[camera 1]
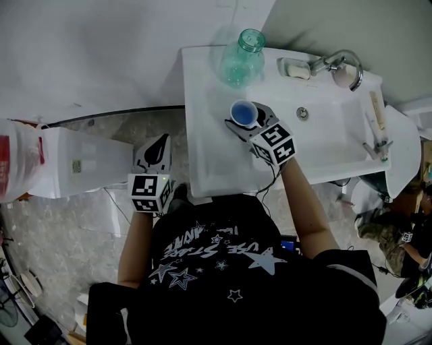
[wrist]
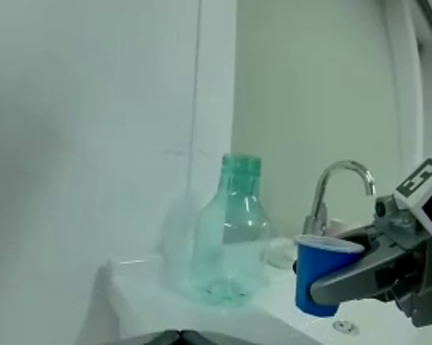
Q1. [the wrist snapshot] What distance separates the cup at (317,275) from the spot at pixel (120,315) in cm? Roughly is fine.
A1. That's roughly 29 centimeters.

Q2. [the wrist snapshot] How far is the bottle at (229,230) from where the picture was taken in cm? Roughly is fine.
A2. 37 centimeters from the camera.

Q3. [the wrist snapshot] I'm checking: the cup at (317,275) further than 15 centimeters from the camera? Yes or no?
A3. yes

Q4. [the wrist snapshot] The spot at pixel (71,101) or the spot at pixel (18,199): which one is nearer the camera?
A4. Looks like the spot at pixel (18,199).

